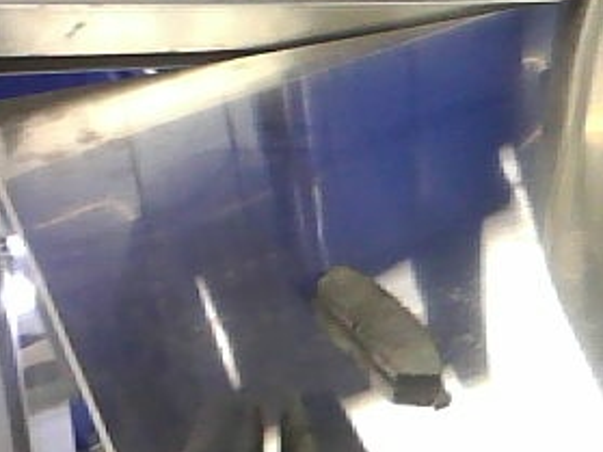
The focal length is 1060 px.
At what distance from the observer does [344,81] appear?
2.681ft

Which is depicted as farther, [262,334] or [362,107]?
[362,107]

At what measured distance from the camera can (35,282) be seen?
591mm

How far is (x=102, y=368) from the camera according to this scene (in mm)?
537

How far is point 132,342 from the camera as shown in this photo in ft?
1.818

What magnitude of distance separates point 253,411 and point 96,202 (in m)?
0.569

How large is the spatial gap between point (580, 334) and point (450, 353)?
2.88 inches

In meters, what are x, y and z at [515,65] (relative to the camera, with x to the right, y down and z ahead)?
(0.170, -0.127, 0.851)

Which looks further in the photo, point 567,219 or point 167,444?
point 567,219

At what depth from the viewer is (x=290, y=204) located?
66.9 cm

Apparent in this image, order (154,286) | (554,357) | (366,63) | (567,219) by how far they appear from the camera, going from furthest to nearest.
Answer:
(366,63) > (567,219) > (154,286) > (554,357)

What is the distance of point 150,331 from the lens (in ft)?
1.847

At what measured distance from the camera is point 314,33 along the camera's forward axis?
874 millimetres

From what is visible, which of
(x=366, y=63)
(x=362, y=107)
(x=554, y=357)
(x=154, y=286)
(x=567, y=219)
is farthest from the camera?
(x=366, y=63)

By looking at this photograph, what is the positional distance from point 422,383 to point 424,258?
115 mm

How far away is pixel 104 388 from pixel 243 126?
278 mm

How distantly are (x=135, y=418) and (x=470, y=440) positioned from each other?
15.8 centimetres

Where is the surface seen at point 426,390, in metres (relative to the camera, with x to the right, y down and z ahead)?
(0.061, 0.081, 0.528)

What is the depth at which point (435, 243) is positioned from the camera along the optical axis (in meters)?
0.639

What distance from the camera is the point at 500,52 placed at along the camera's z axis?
2.851 ft

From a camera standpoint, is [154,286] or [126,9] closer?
[154,286]

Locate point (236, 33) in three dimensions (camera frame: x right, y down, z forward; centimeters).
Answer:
(-5.2, -15.3, 84.2)

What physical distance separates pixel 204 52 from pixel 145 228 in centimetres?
24.6
